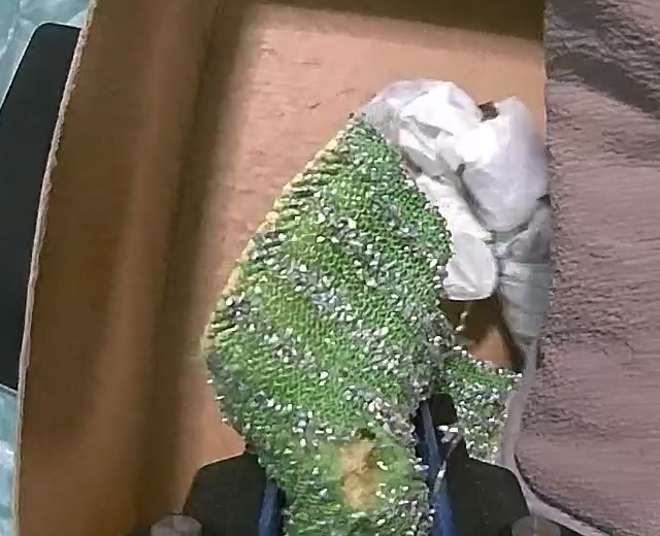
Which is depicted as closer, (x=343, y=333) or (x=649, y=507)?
(x=343, y=333)

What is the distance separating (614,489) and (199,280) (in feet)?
0.575

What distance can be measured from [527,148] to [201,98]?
5.24 inches

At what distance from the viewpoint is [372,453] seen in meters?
0.083

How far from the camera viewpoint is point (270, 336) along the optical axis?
0.264ft

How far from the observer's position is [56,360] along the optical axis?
0.150 m

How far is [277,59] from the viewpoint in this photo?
0.255 m

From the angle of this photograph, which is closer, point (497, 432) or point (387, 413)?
point (387, 413)

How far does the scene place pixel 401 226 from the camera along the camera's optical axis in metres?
0.092

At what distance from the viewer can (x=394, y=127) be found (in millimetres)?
220

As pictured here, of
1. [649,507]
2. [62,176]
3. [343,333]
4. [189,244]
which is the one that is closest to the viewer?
[343,333]

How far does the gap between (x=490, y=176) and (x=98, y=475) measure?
0.531ft

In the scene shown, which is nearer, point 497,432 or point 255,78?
point 497,432

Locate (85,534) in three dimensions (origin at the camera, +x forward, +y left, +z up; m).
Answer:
(0.171, 0.075, -0.082)

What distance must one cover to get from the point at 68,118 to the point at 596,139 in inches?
4.77

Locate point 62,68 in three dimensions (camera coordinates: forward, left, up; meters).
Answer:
(0.254, 0.120, 0.088)

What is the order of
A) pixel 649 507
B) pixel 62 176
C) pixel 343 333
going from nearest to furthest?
pixel 343 333, pixel 649 507, pixel 62 176

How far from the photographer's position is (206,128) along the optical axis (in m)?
0.252

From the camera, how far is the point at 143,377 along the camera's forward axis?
0.224 meters

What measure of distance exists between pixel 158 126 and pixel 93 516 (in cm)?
13.3

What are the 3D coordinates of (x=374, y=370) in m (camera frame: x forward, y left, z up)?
(0.087, -0.006, -0.014)

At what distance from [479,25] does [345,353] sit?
218 mm

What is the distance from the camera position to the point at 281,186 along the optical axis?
249mm
